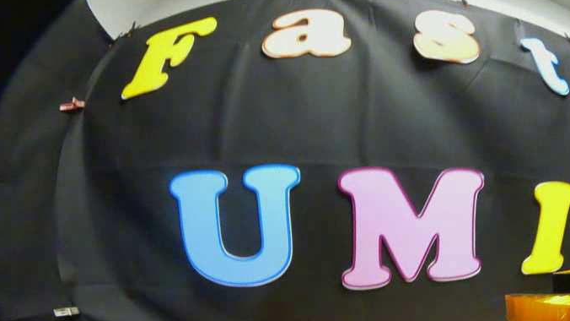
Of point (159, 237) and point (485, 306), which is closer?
point (485, 306)

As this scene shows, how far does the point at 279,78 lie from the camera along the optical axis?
72.3 cm

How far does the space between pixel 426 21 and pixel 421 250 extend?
0.799 meters

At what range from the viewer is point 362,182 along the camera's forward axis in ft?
1.965

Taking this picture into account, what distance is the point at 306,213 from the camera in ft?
2.017

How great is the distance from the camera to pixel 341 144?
2.088ft

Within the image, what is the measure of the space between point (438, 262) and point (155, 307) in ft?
2.660

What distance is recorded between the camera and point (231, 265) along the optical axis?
615 millimetres

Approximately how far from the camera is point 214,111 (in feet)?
2.389

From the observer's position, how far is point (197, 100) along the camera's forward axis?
75.4 cm

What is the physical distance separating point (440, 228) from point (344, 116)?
1.268 ft

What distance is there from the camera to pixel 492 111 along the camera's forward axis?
1.843ft

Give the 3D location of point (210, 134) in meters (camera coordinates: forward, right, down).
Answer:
(0.711, -0.203, -0.085)

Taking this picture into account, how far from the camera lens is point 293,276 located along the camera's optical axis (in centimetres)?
59.0

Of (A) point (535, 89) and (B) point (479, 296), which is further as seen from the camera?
(A) point (535, 89)

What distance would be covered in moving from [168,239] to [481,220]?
0.820 meters

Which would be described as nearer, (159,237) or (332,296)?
(332,296)

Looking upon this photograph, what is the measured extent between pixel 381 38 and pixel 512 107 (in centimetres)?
44.0

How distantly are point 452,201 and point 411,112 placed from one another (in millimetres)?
272

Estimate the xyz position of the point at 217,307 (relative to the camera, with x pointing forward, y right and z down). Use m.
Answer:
(0.626, -0.215, 0.424)

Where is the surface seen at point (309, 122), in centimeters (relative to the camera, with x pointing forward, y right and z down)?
(66.8, 5.7, -10.6)
